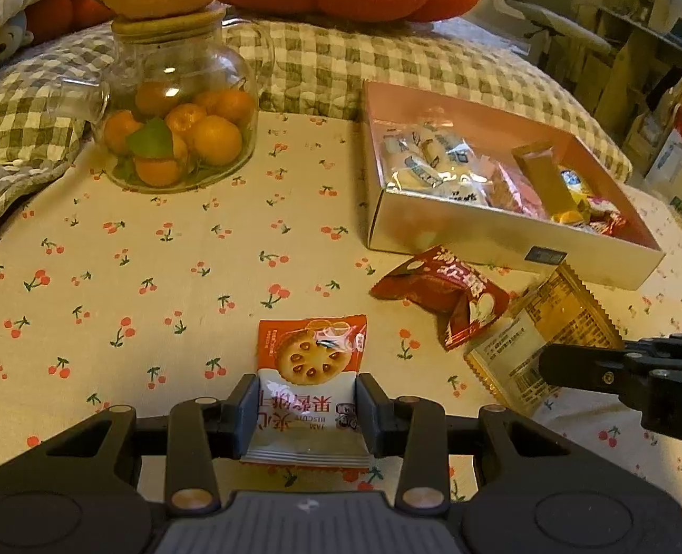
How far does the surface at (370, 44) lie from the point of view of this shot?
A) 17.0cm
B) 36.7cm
B)
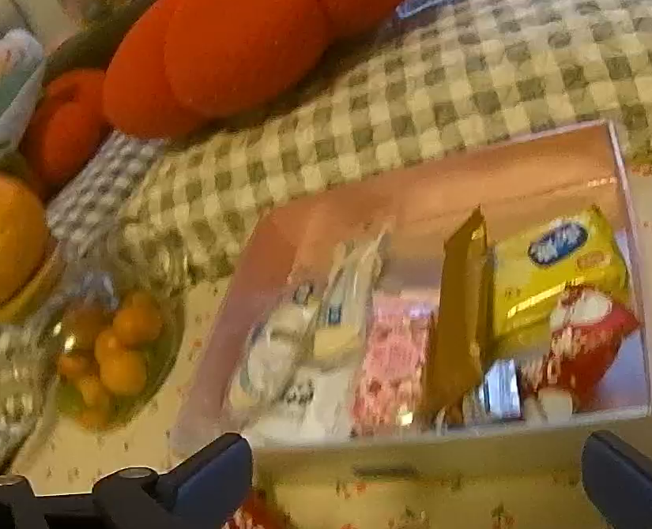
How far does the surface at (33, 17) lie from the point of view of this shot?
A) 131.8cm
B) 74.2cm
A)
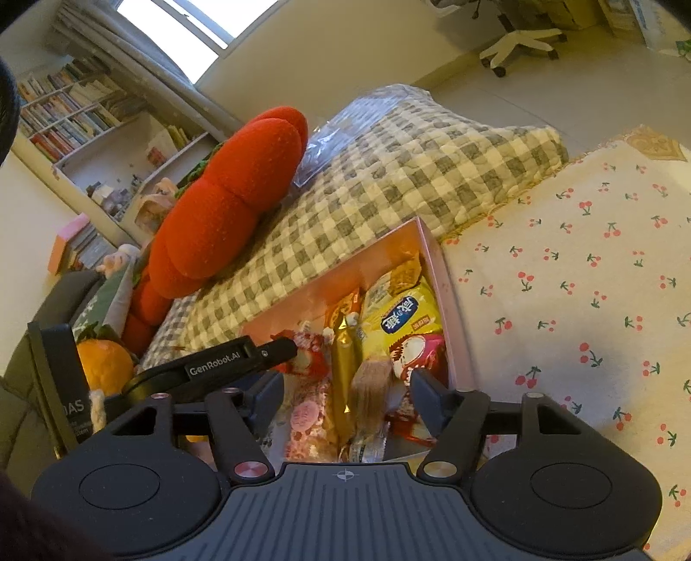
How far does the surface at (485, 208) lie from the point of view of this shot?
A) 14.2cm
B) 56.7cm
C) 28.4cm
C)
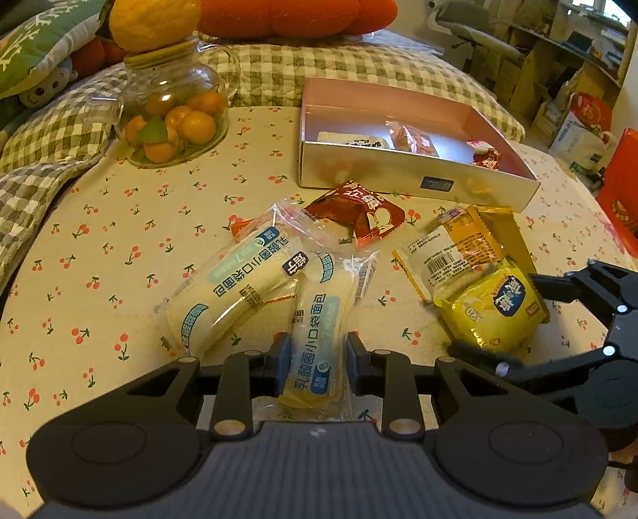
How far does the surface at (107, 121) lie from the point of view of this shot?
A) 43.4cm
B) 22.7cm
B)
